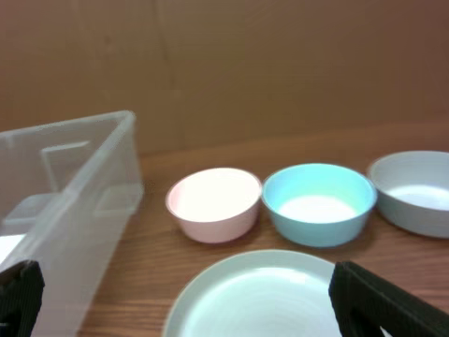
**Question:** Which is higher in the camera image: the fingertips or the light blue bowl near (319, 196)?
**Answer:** the light blue bowl near (319, 196)

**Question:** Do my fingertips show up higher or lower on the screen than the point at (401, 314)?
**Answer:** higher

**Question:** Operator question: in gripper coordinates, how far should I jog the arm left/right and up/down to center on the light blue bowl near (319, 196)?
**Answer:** right: 178 mm; down: 128 mm

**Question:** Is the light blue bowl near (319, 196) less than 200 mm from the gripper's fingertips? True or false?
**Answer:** false

